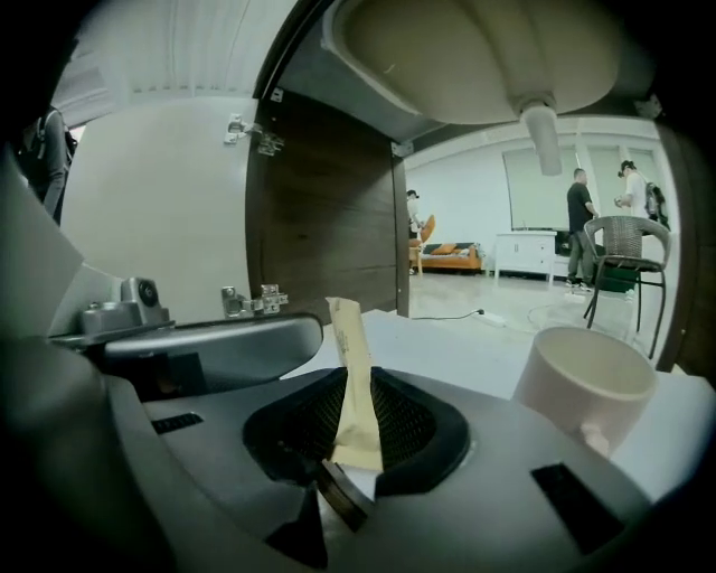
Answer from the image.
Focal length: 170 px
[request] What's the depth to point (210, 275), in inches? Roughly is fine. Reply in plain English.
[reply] Looking through the camera, point (210, 275) is about 8 inches away.
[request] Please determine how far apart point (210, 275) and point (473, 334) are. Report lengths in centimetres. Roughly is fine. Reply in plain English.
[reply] Taking depth into account, point (210, 275) and point (473, 334) are 94 centimetres apart.
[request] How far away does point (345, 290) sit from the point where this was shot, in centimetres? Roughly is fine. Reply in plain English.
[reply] The camera sees point (345, 290) at a depth of 38 centimetres.
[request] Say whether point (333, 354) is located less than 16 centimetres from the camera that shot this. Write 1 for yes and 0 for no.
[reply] 0
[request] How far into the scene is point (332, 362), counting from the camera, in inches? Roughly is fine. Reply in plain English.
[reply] The depth of point (332, 362) is 9 inches.
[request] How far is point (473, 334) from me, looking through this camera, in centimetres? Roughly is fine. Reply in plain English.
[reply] Point (473, 334) sits 69 centimetres from the camera.
